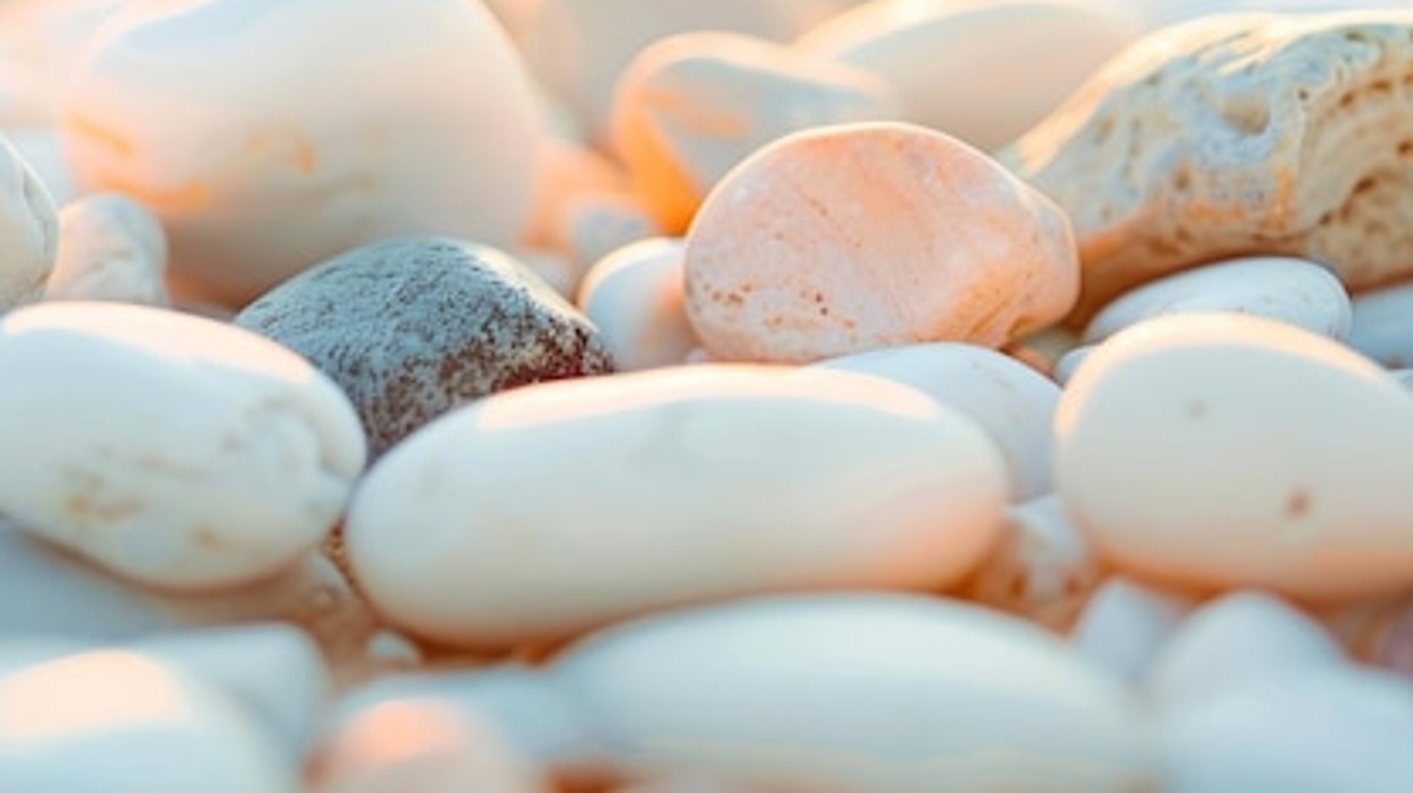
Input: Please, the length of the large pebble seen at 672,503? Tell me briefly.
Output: I'd say 2.0 inches.
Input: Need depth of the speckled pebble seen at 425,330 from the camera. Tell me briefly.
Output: 12.9 inches from the camera.
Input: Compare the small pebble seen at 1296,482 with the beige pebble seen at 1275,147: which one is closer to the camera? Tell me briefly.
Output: The small pebble, by the look of it.
